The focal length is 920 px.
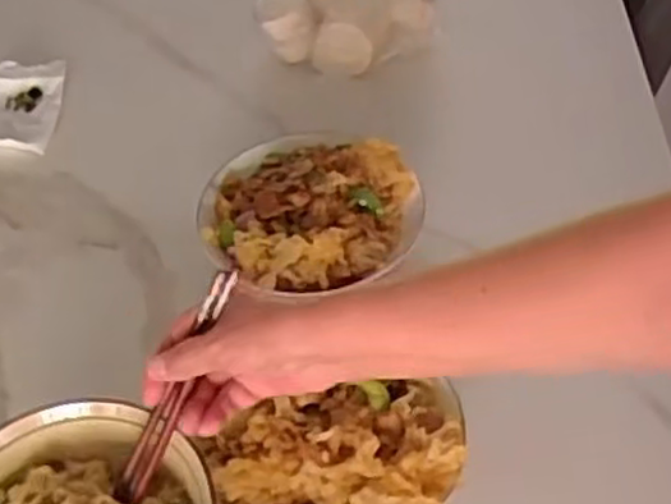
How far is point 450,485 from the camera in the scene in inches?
24.37

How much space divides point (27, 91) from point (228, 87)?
0.225 m

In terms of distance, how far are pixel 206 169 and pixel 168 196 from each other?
0.056 meters

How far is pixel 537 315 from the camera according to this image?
18.24 inches

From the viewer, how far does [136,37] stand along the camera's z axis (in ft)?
3.579

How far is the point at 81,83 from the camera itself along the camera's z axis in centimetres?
102.3

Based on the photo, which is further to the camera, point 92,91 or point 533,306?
point 92,91

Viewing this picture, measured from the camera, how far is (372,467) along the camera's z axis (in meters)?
0.628

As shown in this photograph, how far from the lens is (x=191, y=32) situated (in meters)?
1.075

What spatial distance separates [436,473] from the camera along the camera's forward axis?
62.0cm

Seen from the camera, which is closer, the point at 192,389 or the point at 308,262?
the point at 192,389

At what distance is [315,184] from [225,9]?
42.4 cm

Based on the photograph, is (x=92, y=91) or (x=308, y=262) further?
(x=92, y=91)

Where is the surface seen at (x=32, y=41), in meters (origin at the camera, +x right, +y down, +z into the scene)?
(-0.362, -0.251, 1.081)

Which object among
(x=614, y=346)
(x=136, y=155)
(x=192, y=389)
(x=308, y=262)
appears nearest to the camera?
(x=614, y=346)

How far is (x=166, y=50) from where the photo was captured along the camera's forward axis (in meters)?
1.070

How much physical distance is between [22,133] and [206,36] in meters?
0.249

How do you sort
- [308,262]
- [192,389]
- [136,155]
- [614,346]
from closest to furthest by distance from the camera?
[614,346], [192,389], [308,262], [136,155]

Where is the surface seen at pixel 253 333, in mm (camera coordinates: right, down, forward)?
(-47, 46, 526)

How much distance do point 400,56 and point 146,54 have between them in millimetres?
298

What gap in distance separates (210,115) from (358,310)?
1.947 ft

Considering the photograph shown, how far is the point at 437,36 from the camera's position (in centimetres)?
104.9

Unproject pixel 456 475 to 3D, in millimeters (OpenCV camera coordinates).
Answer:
(81, 149, 622)
